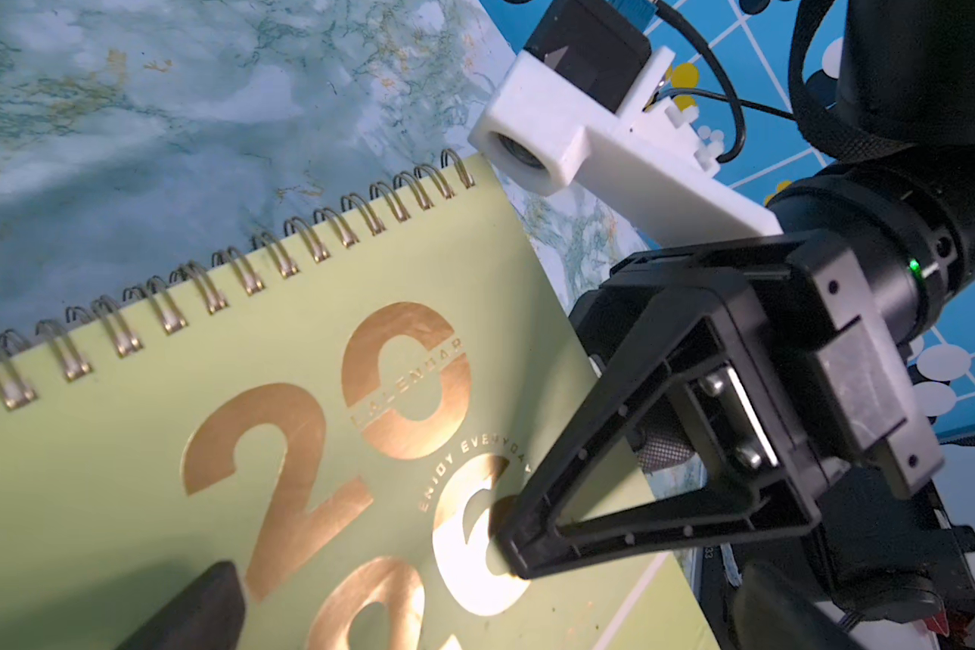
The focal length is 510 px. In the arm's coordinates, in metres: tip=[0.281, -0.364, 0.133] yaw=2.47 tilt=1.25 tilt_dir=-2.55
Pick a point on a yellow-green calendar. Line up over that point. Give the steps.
Yellow-green calendar: pixel (296, 418)
Going straight down, the gripper lands at: (356, 616)
Gap right in the picture ≈ -0.027 m
Gap up in the picture ≈ 0.036 m
Picture right, in the arm's axes = (cos(yaw), sin(yaw)) = (cos(2.47), sin(2.47)) = (-0.783, 0.622)
Picture up, in the arm's axes = (-sin(yaw), cos(yaw)) = (-0.622, -0.783)
Move = gap right * picture right + gap up * picture up = -0.027 * (-0.783, 0.622) + 0.036 * (-0.622, -0.783) = (-0.001, -0.045) m
Target = tip + move = (0.281, -0.364) + (-0.001, -0.045) = (0.280, -0.409) m
Length of the move = sqrt((-0.001)^2 + (-0.045)^2) = 0.045 m
Lined up to begin with (within 0.02 m)? 0.045 >= 0.02, so no
